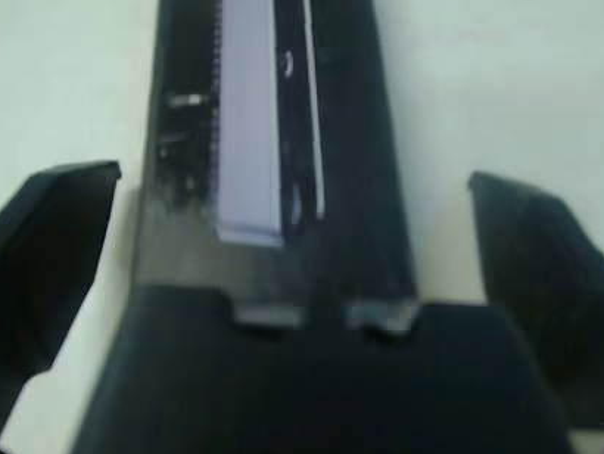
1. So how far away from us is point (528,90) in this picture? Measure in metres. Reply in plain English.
Roughly 0.130 m.
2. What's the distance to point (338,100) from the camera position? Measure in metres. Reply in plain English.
0.102 m, roughly.
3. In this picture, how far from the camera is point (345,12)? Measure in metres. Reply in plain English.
It's about 0.113 m away.
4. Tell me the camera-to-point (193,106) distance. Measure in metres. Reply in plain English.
About 0.100 m from the camera.
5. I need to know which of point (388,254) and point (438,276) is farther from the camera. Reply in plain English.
Point (438,276) is farther.
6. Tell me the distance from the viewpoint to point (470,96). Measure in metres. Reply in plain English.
Its depth is about 0.130 m.
